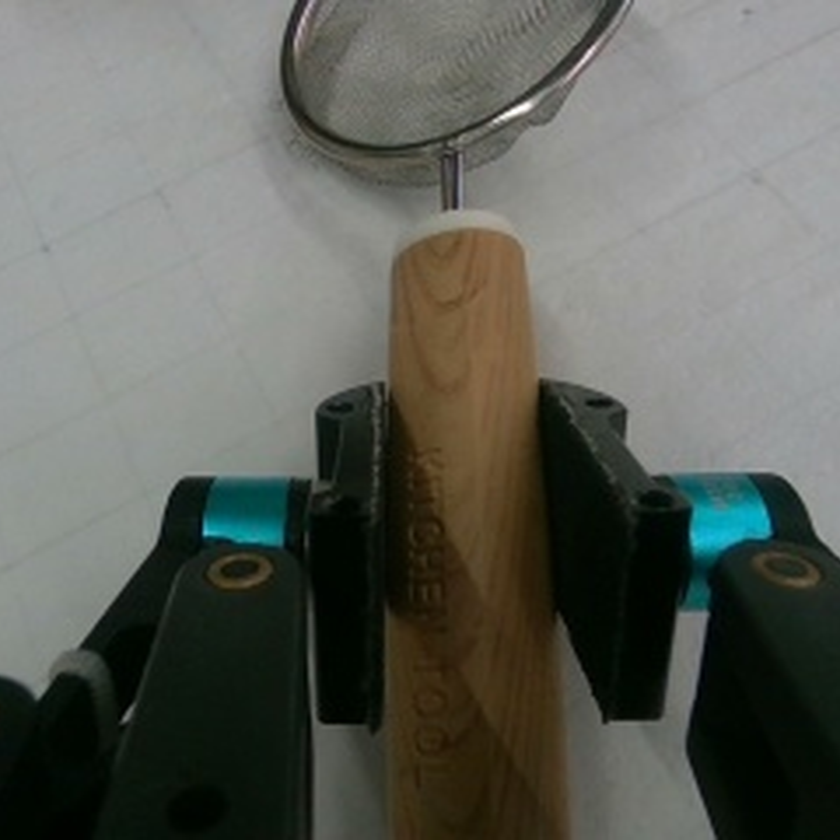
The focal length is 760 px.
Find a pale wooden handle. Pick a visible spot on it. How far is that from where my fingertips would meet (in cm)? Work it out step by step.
Where the fingertips would meet: pixel (444, 463), depth ≈ 11.2 cm
Pale wooden handle: pixel (467, 509), depth ≈ 8.4 cm
Ahead = object depth - fingertip depth = 8.4 - 11.2 = -2.8 cm
Right of the fingertips ≈ 0.0 cm
Down from the fingertips ≈ 0.3 cm
Total distance = √(ahead² + right² + down²) = √((-2.8)² + 0.0² + 0.3²) = 2.8 cm
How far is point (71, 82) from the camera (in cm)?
16.8
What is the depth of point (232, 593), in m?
0.062
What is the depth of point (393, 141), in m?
0.143
